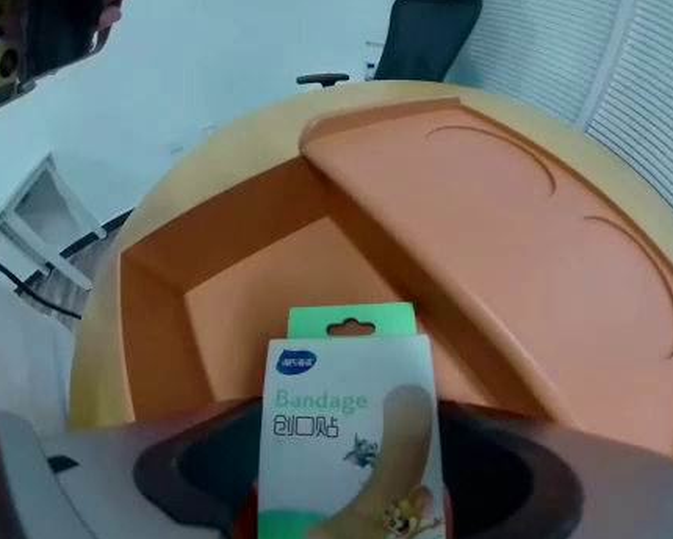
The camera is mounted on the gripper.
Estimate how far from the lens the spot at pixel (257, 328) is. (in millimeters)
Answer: about 142mm
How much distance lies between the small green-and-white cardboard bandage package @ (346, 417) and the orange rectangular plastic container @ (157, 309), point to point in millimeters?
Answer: about 130mm
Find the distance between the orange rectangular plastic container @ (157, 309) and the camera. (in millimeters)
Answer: about 128mm
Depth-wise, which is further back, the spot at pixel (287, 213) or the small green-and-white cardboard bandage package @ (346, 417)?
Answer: the spot at pixel (287, 213)
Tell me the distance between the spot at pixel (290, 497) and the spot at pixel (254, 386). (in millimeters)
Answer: about 71mm
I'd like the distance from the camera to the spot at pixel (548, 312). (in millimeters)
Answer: about 70mm
